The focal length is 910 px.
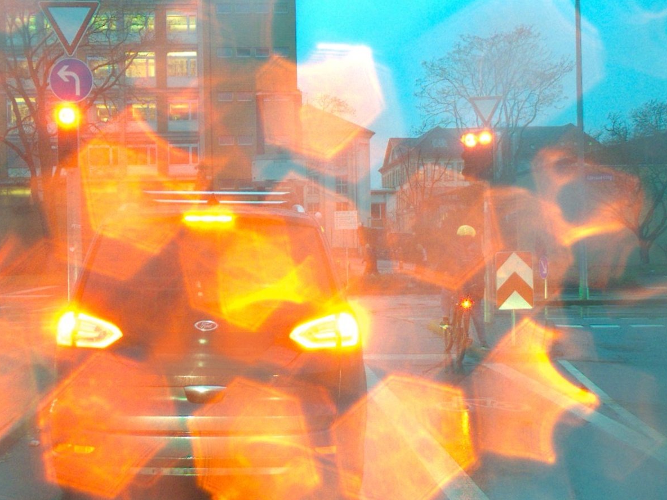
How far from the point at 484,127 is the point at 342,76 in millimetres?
3936

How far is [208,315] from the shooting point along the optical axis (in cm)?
470

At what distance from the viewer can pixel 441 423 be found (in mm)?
12411

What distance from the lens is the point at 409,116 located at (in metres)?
15.9

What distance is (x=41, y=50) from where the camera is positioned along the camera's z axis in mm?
12180

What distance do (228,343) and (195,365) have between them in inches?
8.1

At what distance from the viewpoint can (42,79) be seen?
1219 centimetres

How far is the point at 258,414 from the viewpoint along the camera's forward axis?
183 inches

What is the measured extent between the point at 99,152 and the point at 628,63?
7.22m

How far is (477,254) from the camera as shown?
41.5ft

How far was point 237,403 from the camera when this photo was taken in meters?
4.64

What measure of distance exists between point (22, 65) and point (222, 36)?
2750mm

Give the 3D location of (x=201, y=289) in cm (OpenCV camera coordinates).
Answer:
(-68, 20, 468)

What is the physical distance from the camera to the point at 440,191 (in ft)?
41.5

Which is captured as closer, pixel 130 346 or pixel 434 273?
pixel 130 346

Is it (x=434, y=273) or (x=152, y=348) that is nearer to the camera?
(x=152, y=348)

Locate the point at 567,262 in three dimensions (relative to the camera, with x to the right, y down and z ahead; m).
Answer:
(3.18, 0.16, 12.63)

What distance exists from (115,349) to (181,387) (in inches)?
15.0

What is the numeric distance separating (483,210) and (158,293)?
28.2 ft

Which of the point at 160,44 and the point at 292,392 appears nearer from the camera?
the point at 292,392

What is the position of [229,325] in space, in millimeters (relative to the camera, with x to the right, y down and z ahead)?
(-544, 378, 4732)
